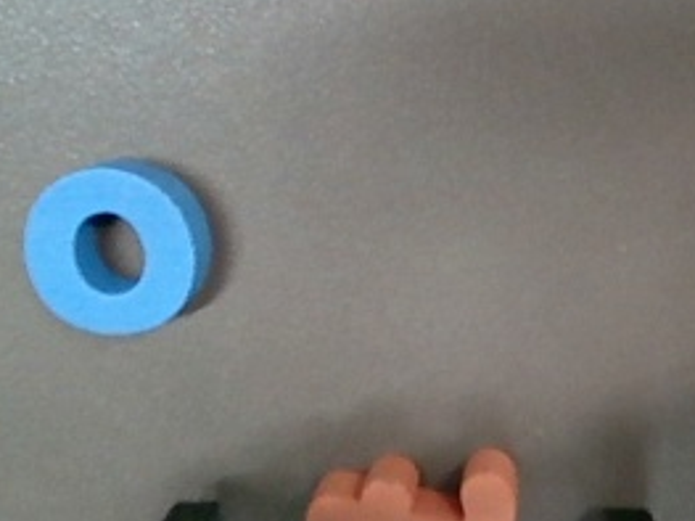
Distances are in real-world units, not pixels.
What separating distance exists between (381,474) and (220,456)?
0.094ft

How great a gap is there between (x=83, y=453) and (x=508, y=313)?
0.072m

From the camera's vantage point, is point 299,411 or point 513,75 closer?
point 513,75

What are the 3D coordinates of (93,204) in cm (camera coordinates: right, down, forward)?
(-3.5, -0.8, 14.9)

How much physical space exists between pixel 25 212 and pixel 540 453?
86mm

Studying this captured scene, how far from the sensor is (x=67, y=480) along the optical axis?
0.173m

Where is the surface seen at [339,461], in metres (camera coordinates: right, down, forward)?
(-0.001, 0.031, 0.161)

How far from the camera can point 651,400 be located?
0.486ft

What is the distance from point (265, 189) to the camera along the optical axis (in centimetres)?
15.2

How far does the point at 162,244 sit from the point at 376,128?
1.34 inches

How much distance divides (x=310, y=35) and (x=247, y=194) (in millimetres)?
25

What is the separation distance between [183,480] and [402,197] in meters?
0.058

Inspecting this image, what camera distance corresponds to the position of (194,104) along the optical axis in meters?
0.151

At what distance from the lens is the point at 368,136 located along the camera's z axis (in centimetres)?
14.6

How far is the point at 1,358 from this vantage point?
0.554ft

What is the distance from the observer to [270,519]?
0.547 ft

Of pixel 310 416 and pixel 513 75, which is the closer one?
pixel 513 75

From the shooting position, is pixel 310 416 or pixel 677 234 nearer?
pixel 677 234

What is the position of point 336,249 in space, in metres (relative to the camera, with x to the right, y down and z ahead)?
(-0.001, -0.002, 0.152)

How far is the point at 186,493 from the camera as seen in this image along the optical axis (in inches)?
6.65

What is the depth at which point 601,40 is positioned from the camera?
13.5 cm
